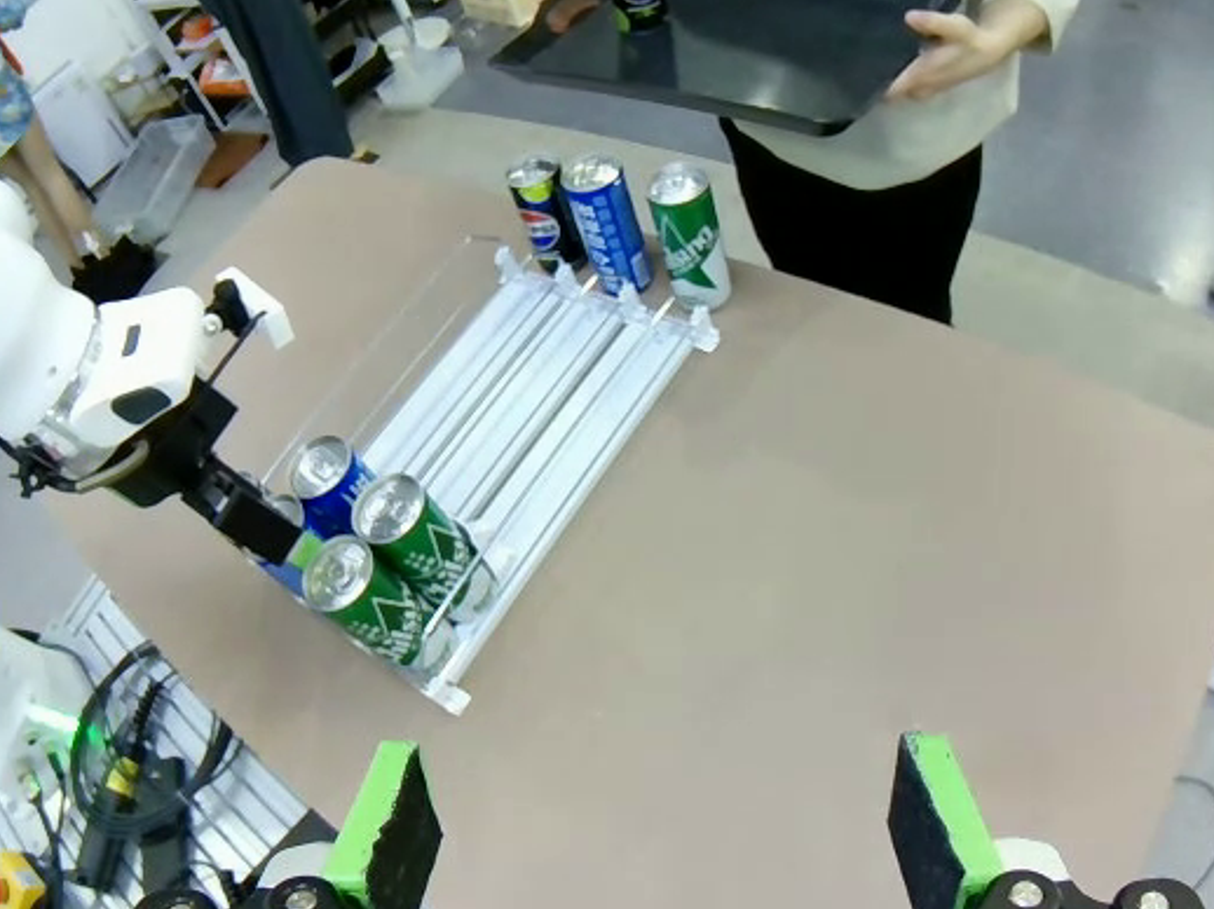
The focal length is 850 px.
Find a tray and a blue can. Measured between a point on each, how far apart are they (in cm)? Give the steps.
Tray: at (793, 45), depth ≈ 58.3 cm
Blue can: at (596, 186), depth ≈ 66.4 cm
Offset across the image ≈ 17.8 cm
Depth offset = 66.4 - 58.3 = 8.1 cm
Distance = √(offset across the image² + depth offset²) = √(17.8² + 8.1²) = 19.6 cm
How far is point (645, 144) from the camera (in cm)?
234.5
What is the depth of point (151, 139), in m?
2.729
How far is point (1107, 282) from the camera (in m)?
1.797
